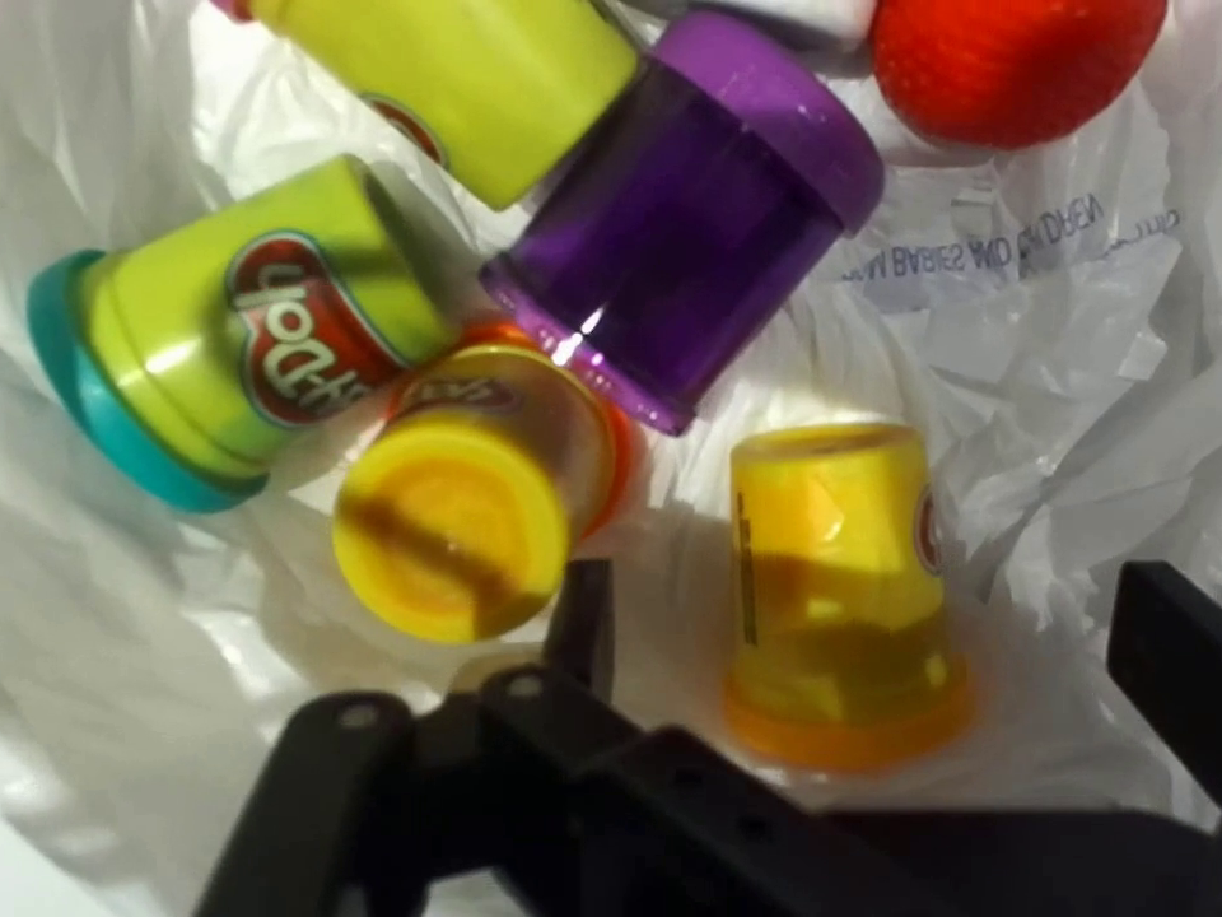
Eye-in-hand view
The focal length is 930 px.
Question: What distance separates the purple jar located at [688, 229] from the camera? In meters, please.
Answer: 0.140 meters.

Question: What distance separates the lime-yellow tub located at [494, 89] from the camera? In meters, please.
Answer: 0.136 meters.

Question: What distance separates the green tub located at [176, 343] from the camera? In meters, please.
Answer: 0.145 meters.

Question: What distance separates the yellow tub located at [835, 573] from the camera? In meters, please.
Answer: 0.171 meters.

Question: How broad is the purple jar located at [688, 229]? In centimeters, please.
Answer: 5.2 centimeters.

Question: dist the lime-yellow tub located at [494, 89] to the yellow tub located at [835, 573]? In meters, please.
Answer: 0.099 meters.

